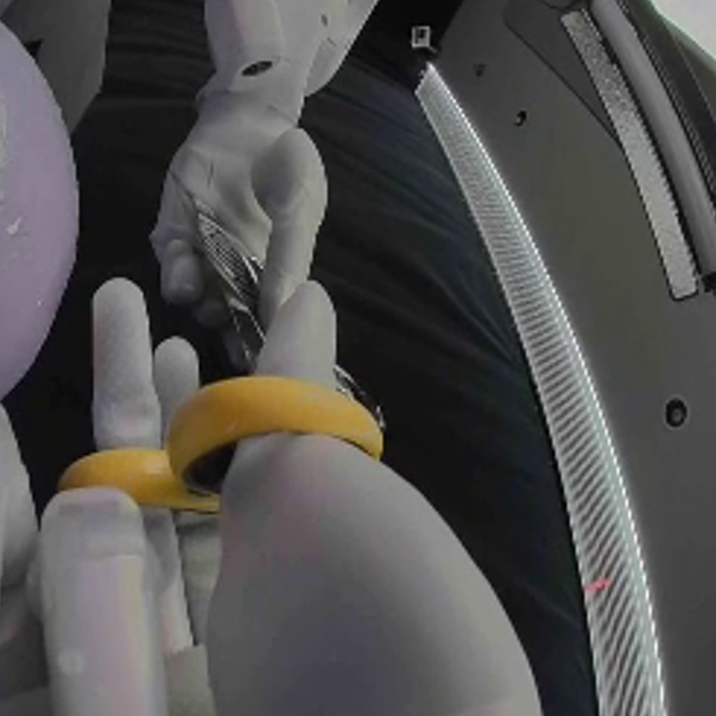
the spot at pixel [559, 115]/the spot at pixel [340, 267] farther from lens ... the spot at pixel [559, 115]
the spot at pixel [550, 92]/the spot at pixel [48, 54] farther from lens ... the spot at pixel [550, 92]
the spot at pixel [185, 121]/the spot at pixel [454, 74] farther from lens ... the spot at pixel [454, 74]
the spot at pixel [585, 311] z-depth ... 1.5 m
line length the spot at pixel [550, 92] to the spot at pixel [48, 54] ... 2.0 m
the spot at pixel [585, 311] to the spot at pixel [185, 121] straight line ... 1.5 m
